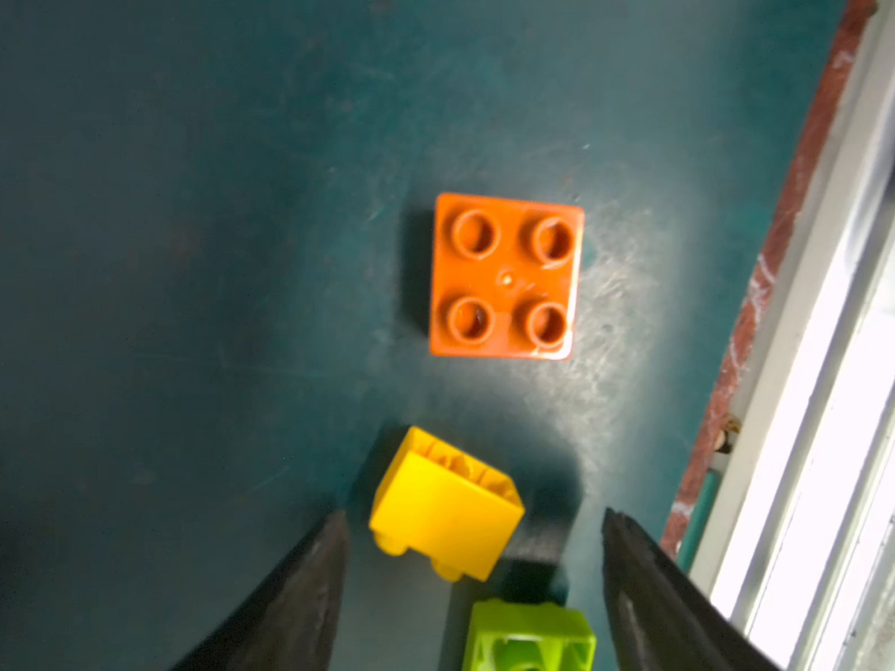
- the yellow brick at <447, 499> overall length (mm): 33
- depth reading for the lime brick at <528, 636> (mm): 97
- the orange brick at <506, 275> z-depth (mm): 80
- Euclidean the lime brick at <528, 636>–the yellow brick at <447, 499> (mm): 44
